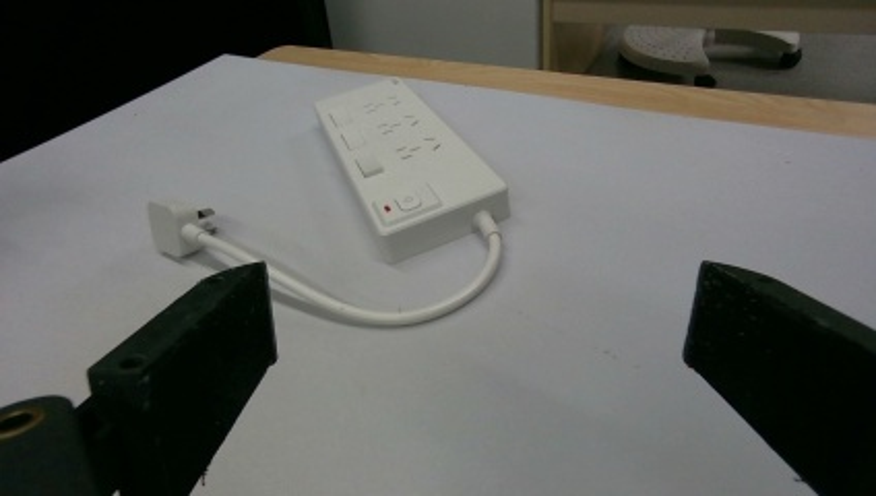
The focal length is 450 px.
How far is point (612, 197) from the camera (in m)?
0.29
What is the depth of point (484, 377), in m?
0.21
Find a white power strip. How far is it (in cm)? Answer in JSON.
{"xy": [424, 182], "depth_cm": 29.3}
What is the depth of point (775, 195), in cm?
27.2
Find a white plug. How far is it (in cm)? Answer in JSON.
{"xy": [172, 213], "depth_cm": 29.3}
